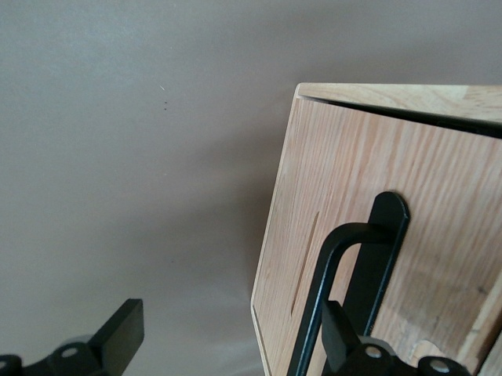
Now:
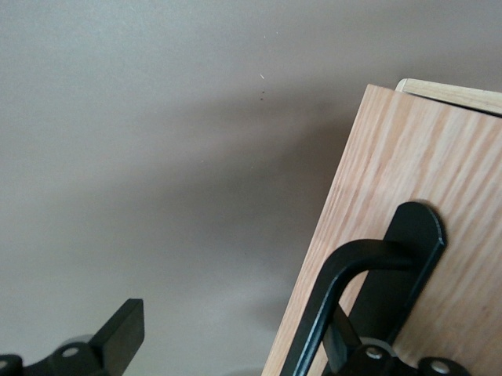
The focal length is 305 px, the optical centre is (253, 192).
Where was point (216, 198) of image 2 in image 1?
[134, 206]
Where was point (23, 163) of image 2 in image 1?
out of view
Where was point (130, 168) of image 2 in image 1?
[44, 180]
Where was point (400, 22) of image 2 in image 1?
[286, 33]
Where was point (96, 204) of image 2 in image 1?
[13, 218]
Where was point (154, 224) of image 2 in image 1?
[74, 235]
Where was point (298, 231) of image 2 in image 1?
[223, 236]
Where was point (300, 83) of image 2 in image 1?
[200, 92]
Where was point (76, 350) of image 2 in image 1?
on the gripper
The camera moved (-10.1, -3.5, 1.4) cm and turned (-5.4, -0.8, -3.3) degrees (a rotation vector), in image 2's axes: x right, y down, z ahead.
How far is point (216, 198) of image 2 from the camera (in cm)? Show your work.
Same point in image 1: (134, 206)
Lens distortion: small
Without the rotation = (134, 206) rotated by (5.4, 0.8, 3.3) degrees = (139, 171)
Disparity in x = 139 - 216 = -77 px
Pixels from centre = 139 - 253 = -114 px
Depth = (focal length * move right - pixels from centre * move ahead) / disparity = (305 * (-10.1) - (-114) * 1.4) / (-77) = (-3080.5 - (-159.6)) / (-77) = -2920.9 / (-77) = 37.9 cm
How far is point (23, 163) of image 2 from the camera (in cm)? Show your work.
Same point in image 1: out of view, so can't triangulate
Depth ~ 32.4 cm
